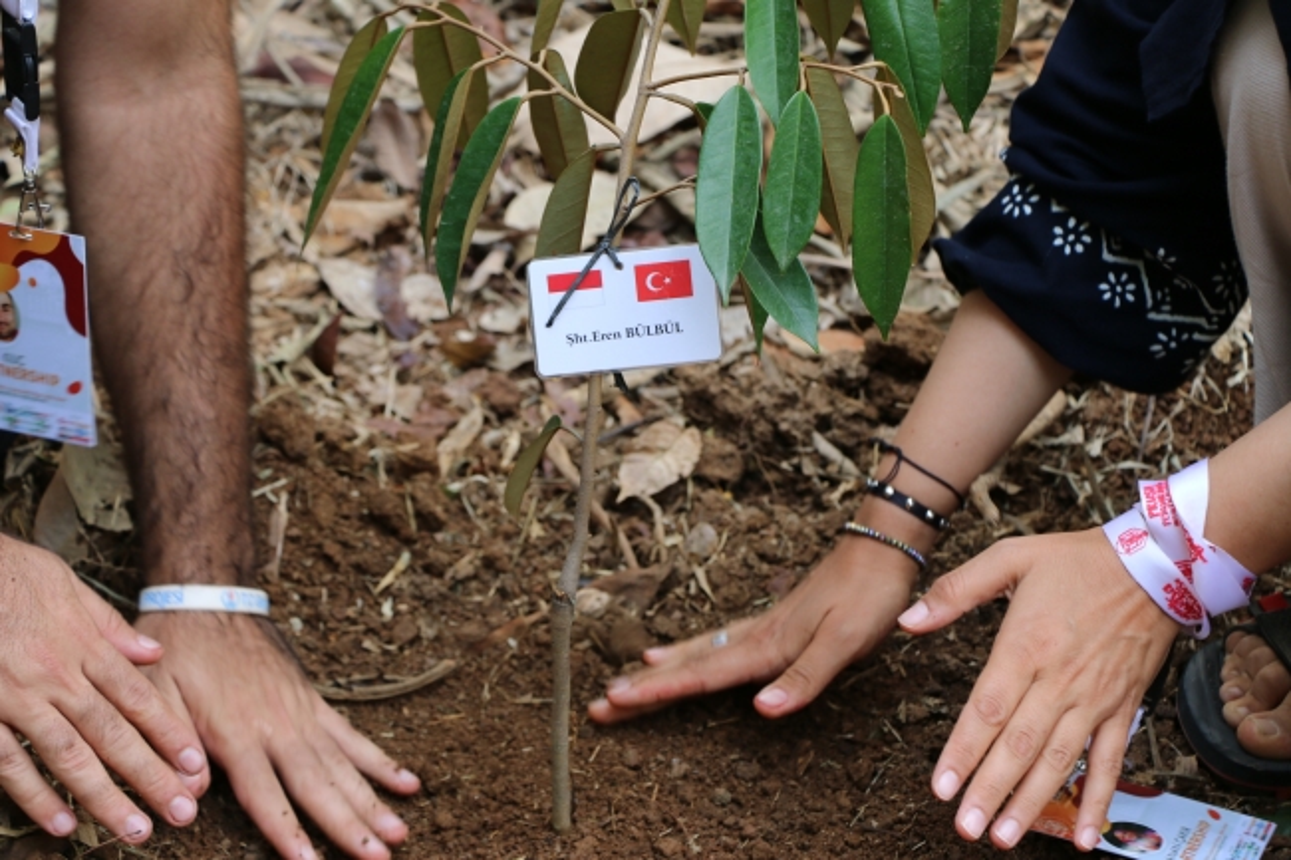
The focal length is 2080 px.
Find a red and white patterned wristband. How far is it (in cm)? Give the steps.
Position in the image: (1180, 551)
Edge pixels: (1145, 481), (1208, 632)
Apparent span = sqrt((1208 - 1145)^2 + (632 - 481)^2) = 164 px
Physical span ≈ 7.4 cm
Distance from the camera = focal length * physical span / apparent span = 2080 * 7.4 / 164 = 93.9 cm
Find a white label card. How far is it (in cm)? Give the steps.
Position in the image: (624, 312)
Edge pixels: (533, 320), (716, 304)
Apparent span = sqrt((716 - 533)^2 + (320 - 304)^2) = 184 px
Physical span ≈ 8.0 cm
Distance from the camera = focal length * physical span / apparent span = 2080 * 8.0 / 184 = 90.4 cm
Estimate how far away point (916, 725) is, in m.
1.086
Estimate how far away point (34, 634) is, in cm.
97.6
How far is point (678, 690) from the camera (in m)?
1.082
